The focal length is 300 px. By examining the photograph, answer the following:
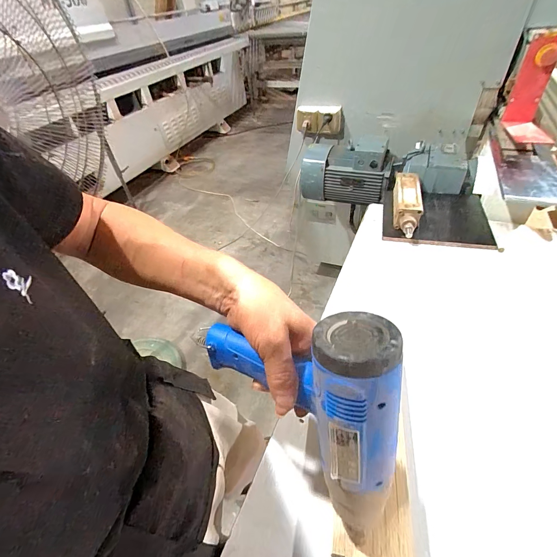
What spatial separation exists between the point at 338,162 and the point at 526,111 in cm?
59.4

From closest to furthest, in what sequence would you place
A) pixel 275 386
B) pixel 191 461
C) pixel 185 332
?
pixel 275 386 < pixel 191 461 < pixel 185 332

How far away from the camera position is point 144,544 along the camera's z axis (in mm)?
276

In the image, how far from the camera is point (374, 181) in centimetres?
102.6

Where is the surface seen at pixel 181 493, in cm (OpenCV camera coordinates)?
(-10.4, 23.0, 32.2)

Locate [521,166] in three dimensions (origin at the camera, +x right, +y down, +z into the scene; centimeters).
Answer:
(65.1, -29.9, 80.5)

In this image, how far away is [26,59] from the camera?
757 mm

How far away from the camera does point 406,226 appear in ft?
2.543

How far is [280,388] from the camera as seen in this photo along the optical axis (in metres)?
0.256

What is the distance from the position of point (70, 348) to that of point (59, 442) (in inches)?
2.39

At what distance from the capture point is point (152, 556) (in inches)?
11.07

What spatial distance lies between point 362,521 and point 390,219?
0.730 meters

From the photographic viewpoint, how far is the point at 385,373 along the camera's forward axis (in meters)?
0.209

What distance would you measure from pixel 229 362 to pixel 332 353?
0.421 feet

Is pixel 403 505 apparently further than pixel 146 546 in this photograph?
Yes

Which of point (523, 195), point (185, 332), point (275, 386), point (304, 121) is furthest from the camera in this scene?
point (185, 332)

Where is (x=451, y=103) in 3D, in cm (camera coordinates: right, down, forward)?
(58.6, -59.4, 102.0)

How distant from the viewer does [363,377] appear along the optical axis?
0.208 meters

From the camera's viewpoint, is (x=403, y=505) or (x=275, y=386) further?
(x=403, y=505)

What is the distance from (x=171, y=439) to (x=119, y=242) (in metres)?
0.231

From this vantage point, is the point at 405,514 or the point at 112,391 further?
the point at 405,514

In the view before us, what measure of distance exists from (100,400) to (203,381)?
29.3 centimetres

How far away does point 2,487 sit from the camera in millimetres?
163
